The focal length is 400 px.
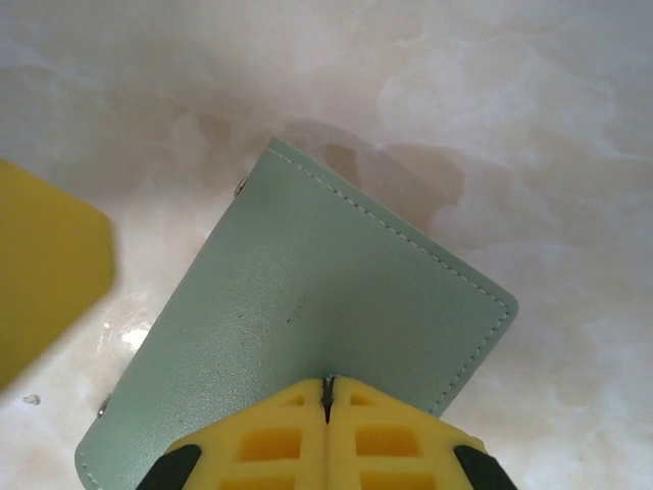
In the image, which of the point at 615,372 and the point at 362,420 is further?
the point at 615,372

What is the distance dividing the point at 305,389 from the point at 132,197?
76mm

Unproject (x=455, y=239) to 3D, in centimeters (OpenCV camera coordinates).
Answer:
(3.6, -0.3, 11.2)

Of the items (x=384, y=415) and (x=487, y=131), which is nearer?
(x=384, y=415)

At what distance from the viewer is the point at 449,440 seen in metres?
0.06

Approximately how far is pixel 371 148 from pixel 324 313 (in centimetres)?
4.7

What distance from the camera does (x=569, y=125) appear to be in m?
0.11

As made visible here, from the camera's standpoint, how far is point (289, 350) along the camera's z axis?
0.334 ft

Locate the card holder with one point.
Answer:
(327, 296)

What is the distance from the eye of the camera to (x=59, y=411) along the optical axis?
0.409 ft

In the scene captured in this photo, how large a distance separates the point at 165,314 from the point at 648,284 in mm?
133

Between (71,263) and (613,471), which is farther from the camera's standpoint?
(613,471)

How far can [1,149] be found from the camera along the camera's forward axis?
0.382 ft

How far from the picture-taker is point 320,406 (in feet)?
0.25

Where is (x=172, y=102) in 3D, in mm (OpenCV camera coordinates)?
(-43, -41, 112)

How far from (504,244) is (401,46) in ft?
0.20

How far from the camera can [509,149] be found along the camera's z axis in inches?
4.29

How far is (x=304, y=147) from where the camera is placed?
0.367 ft
